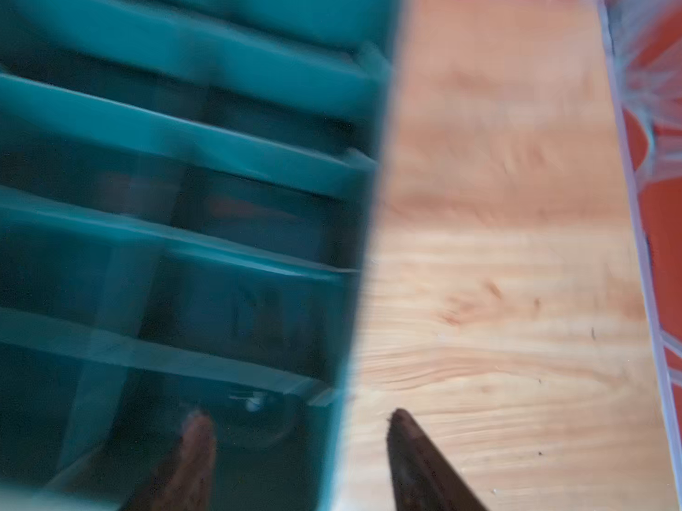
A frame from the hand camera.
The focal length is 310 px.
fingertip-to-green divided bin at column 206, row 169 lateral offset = 7.3 cm left
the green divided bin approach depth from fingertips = 18.7 cm
